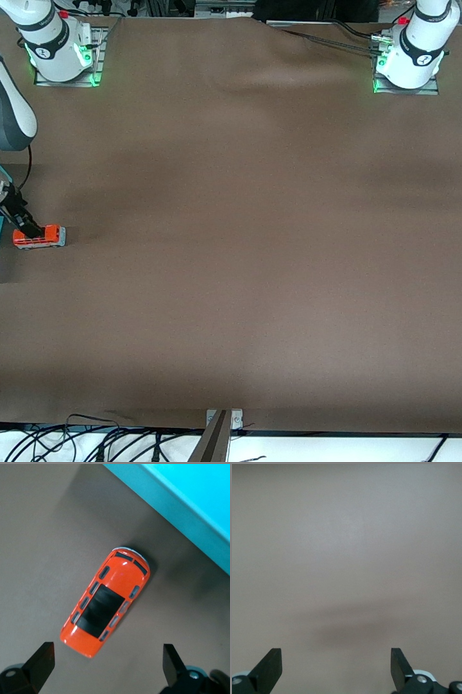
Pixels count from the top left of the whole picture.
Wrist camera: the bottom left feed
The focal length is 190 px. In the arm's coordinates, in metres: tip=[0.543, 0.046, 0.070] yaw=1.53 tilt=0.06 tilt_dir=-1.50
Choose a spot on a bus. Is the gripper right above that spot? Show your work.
Bus: at (106, 602)
Spot straight below the gripper: (113, 634)
Gap right in the picture: about -0.005 m
Gap up in the picture: about 0.035 m
Picture right, in the arm's axes = (cos(yaw), sin(yaw)) = (cos(1.53), sin(1.53)) = (0.041, 0.999)
Picture up, in the arm's axes = (-sin(yaw), cos(yaw)) = (-0.999, 0.041)
Move = gap right * picture right + gap up * picture up = -0.005 * (0.041, 0.999) + 0.035 * (-0.999, 0.041) = (-0.035, -0.004) m
Goal = tip + move = (0.543, 0.046) + (-0.035, -0.004) = (0.508, 0.042) m
Length of the move = sqrt((-0.035)^2 + (-0.004)^2) = 0.035 m
Lined up (within 0.02 m)? 0.035 >= 0.02, so no
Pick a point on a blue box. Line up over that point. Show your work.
Blue box: at (207, 527)
Spot straight below the gripper: (113, 634)
Gap right in the picture: about 0.071 m
Gap up in the picture: about 0.099 m
Picture right, in the arm's axes = (cos(yaw), sin(yaw)) = (cos(1.53), sin(1.53)) = (0.041, 0.999)
Picture up, in the arm's axes = (-sin(yaw), cos(yaw)) = (-0.999, 0.041)
Move = gap right * picture right + gap up * picture up = 0.071 * (0.041, 0.999) + 0.099 * (-0.999, 0.041) = (-0.096, 0.075) m
Goal = tip + move = (0.543, 0.046) + (-0.096, 0.075) = (0.447, 0.121) m
Length of the move = sqrt((-0.096)^2 + 0.075^2) = 0.122 m
Already lined up (within 0.02 m)? 0.122 >= 0.02, so no
